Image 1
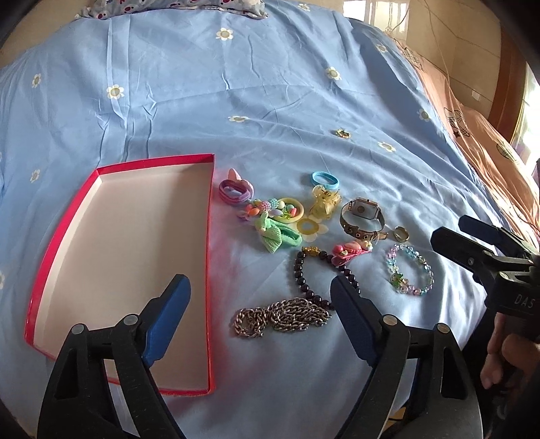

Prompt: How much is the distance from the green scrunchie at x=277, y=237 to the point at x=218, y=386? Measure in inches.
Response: 5.6

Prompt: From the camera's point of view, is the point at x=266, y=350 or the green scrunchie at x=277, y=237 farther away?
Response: green scrunchie at x=277, y=237

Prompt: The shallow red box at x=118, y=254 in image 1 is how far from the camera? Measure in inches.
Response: 7.6

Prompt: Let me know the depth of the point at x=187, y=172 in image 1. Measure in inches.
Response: 11.5

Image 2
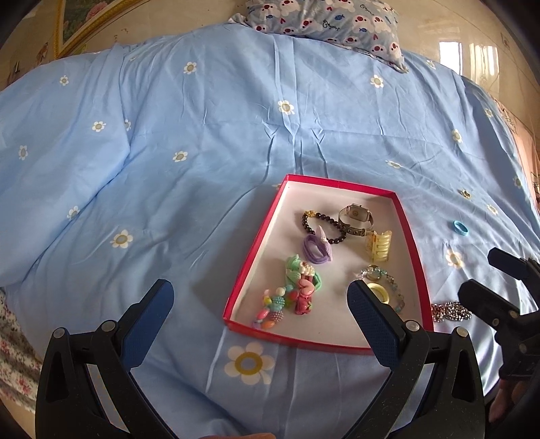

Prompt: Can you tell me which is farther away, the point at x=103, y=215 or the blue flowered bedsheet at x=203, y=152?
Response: blue flowered bedsheet at x=203, y=152

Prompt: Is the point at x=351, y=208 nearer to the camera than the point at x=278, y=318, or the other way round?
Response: point at x=278, y=318

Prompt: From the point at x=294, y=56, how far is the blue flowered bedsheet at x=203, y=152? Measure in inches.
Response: 15.6

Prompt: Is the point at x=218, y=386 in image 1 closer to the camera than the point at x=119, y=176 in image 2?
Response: yes

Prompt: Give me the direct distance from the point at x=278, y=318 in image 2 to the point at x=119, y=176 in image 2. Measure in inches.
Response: 24.5

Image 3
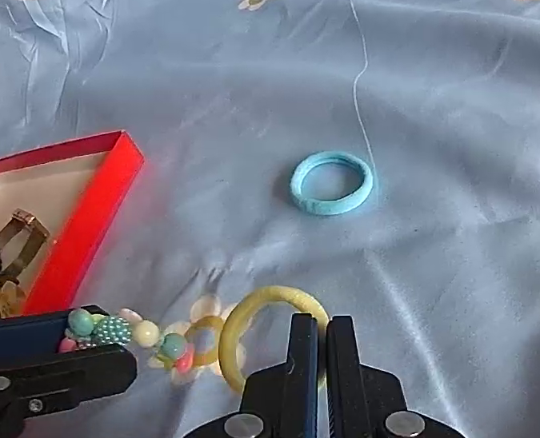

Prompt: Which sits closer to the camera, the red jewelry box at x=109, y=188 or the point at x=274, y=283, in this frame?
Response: point at x=274, y=283

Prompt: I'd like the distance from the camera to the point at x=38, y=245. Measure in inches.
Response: 12.2

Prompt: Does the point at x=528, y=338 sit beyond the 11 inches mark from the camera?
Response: no

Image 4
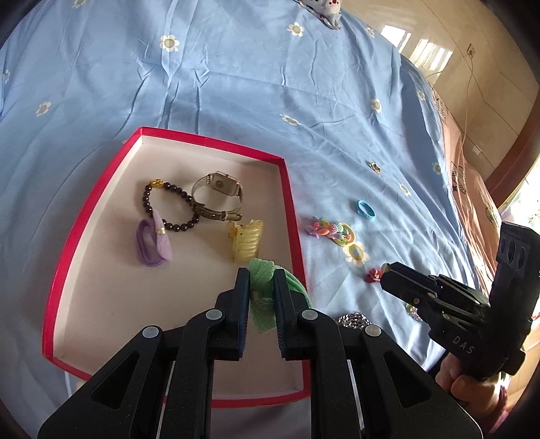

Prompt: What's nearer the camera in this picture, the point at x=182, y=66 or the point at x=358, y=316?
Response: point at x=358, y=316

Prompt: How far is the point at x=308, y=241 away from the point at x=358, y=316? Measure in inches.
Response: 4.2

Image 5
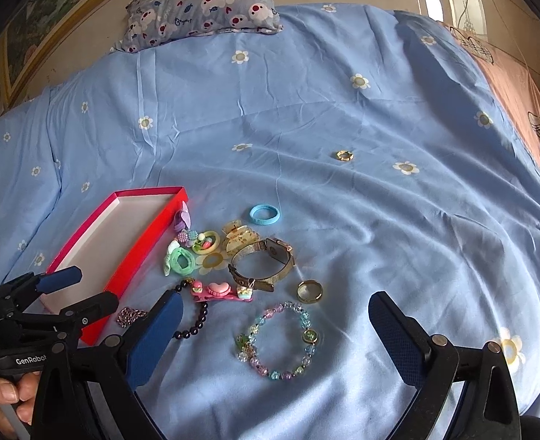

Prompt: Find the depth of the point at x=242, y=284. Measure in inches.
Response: 8.0

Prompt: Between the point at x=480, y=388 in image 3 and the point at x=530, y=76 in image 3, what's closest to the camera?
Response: point at x=480, y=388 in image 3

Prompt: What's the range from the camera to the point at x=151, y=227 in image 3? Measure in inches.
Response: 10.8

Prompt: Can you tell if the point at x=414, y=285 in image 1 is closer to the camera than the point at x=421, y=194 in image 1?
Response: yes

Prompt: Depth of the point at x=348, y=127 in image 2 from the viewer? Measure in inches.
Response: 19.8

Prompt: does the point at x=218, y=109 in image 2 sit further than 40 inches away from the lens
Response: no

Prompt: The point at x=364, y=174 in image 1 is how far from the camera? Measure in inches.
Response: 11.3

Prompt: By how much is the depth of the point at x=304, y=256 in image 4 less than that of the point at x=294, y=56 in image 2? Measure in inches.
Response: 9.4

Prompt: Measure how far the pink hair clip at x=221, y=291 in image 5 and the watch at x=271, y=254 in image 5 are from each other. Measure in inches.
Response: 2.7

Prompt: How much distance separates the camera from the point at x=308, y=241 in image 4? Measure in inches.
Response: 9.5

